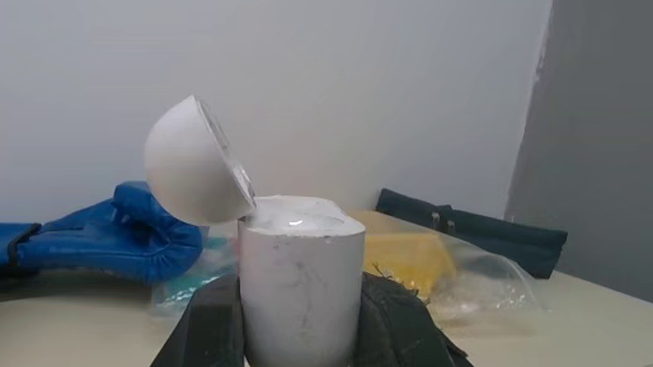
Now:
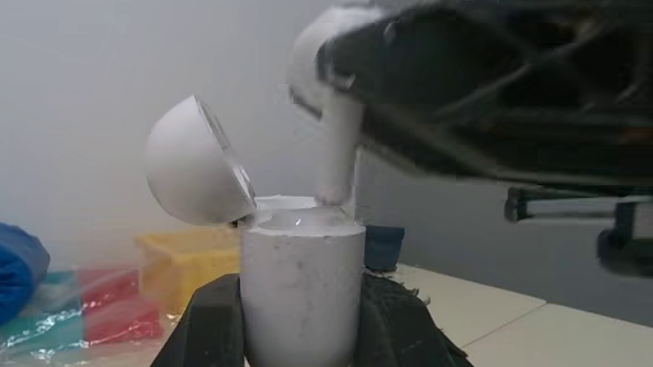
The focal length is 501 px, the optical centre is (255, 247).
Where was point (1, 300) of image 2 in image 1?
[174, 257]
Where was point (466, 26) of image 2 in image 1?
moved
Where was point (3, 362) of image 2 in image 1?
[173, 313]
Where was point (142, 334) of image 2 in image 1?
hidden
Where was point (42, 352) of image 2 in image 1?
hidden
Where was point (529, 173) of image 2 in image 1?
moved
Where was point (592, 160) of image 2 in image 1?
moved
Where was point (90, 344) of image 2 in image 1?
hidden
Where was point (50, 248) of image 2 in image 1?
hidden
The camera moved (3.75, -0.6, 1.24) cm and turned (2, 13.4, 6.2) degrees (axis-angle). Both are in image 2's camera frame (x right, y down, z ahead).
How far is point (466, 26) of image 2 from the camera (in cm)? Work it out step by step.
In image 1: it moved, so can't triangulate
Estimated depth ~ 6.1 cm
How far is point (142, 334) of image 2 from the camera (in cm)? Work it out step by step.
In image 1: hidden, so can't triangulate
Estimated depth ~ 46.5 cm
